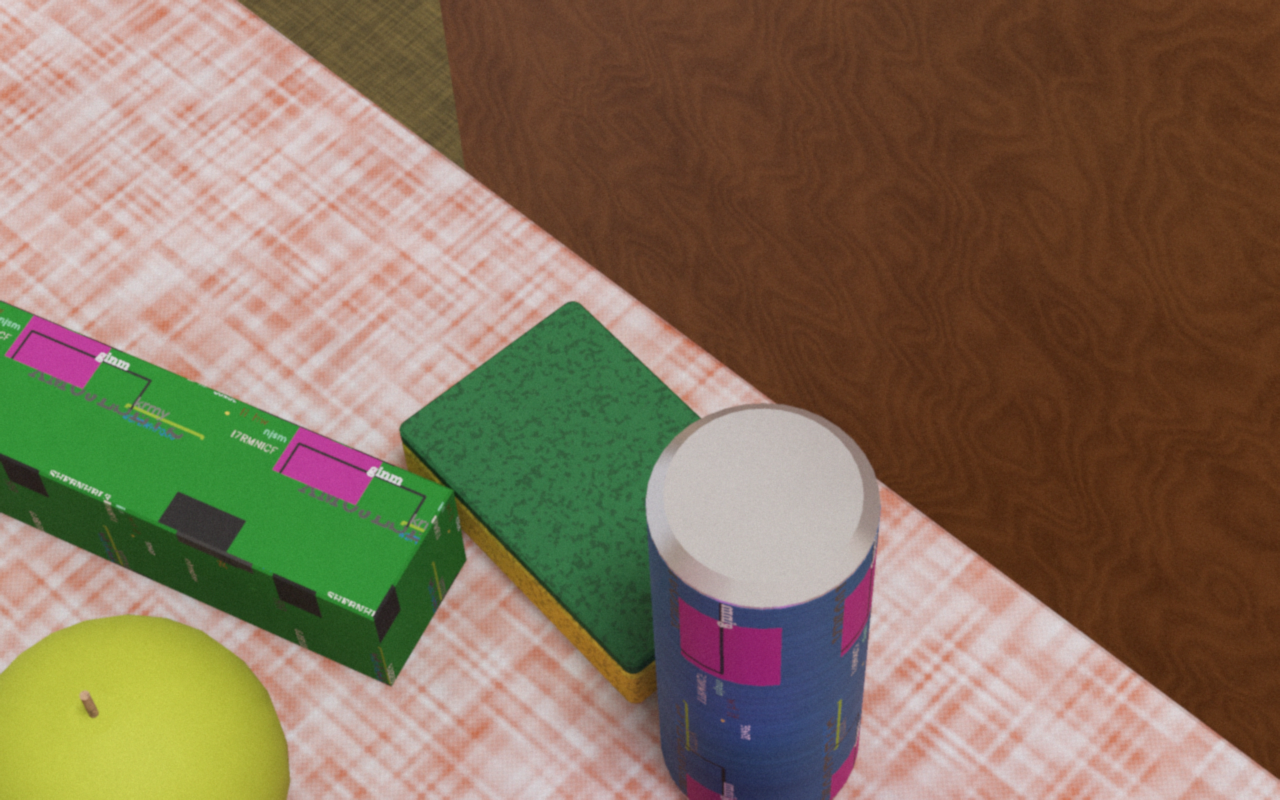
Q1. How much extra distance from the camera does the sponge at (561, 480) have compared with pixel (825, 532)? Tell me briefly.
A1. Approximately 135 millimetres.

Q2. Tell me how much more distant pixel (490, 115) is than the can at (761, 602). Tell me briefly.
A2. Approximately 539 millimetres.

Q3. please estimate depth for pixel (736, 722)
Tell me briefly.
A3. Pixel (736, 722) sits about 619 millimetres away.

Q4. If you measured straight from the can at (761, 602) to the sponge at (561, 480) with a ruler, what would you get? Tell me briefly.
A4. Straight line: 150 millimetres.

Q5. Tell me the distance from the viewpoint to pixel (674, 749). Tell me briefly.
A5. The camera is 660 millimetres from pixel (674, 749).

